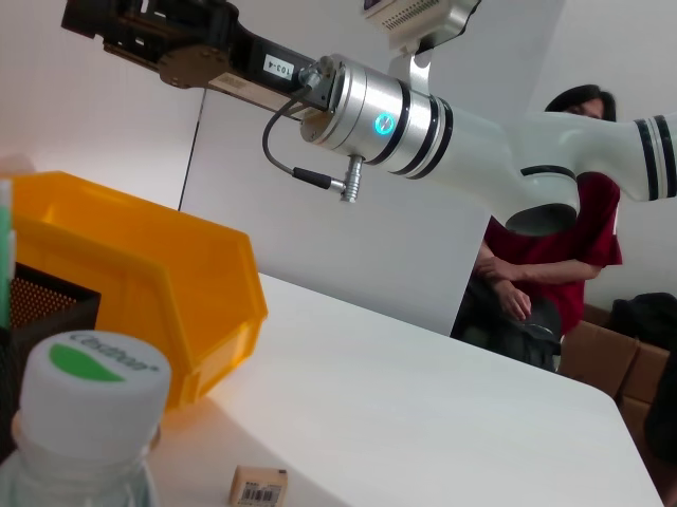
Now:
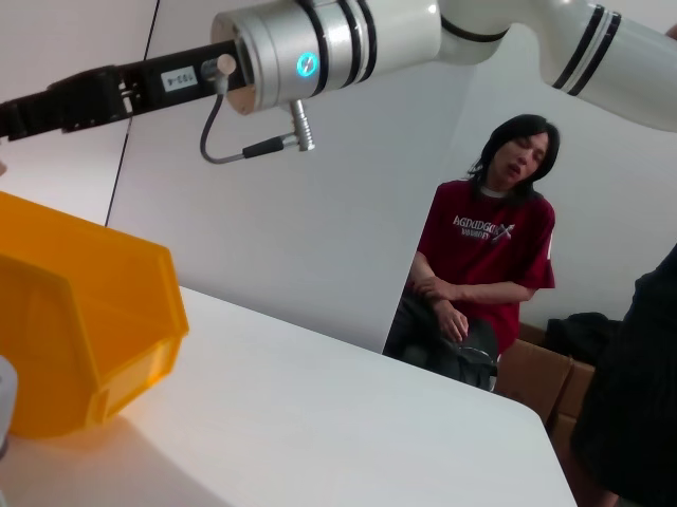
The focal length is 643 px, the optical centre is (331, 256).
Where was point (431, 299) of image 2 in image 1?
[491, 279]
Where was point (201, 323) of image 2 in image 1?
[273, 306]
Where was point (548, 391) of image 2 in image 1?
[613, 373]
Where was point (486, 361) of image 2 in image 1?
[550, 338]
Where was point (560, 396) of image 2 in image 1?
[625, 378]
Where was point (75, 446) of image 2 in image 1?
[168, 424]
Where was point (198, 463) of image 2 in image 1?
[282, 442]
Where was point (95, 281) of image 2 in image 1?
[179, 267]
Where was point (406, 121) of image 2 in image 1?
[475, 101]
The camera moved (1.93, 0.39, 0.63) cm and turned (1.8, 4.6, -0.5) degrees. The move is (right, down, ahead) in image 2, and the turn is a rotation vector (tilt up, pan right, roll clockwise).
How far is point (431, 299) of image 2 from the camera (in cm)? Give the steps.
In image 1: (491, 279)
Lens distortion: small
Corrected for the turn = (491, 279) rotated by (-1.8, -4.6, 0.5) degrees = (437, 300)
Disparity in x = 437 − 431 = 6 px, too small to triangulate
Depth by eye ≈ 206.7 cm
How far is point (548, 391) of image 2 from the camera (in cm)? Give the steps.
In image 1: (613, 373)
Lens distortion: small
Corrected for the turn = (613, 373) rotated by (-1.8, -4.6, 0.5) degrees = (554, 392)
Disparity in x = 554 − 548 = 6 px, too small to triangulate
Depth by eye ≈ 262.5 cm
